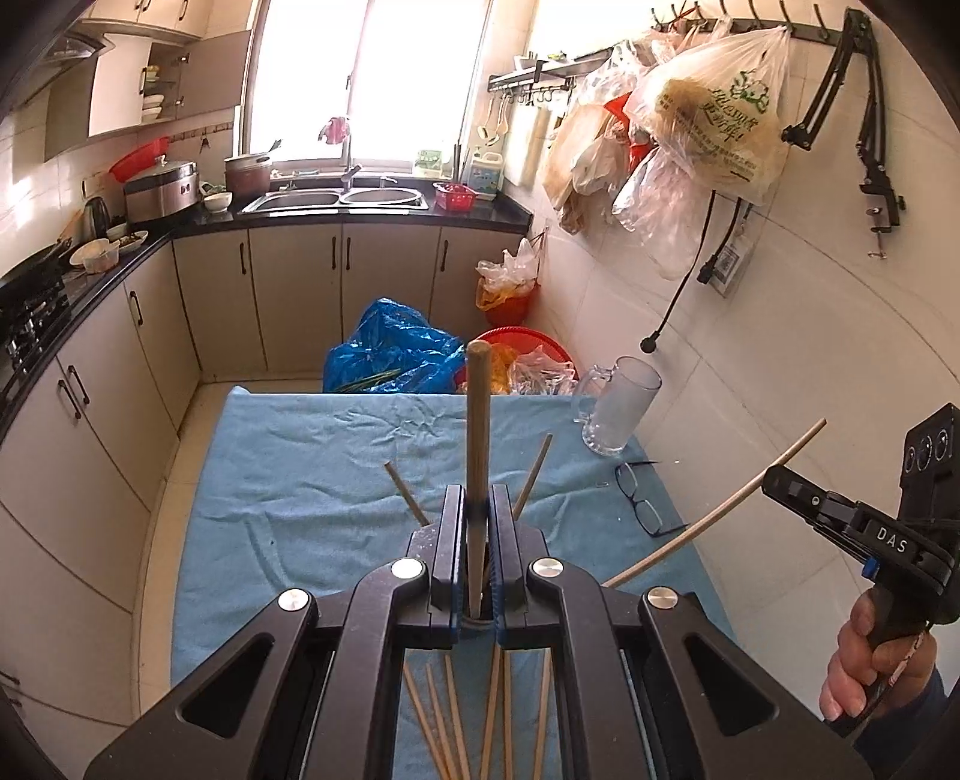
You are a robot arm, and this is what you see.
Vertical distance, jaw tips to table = 29.3 cm
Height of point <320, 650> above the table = 31.5 cm
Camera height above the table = 40.3 cm
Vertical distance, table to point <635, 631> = 33.2 cm
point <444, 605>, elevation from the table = 32.1 cm
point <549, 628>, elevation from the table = 32.8 cm
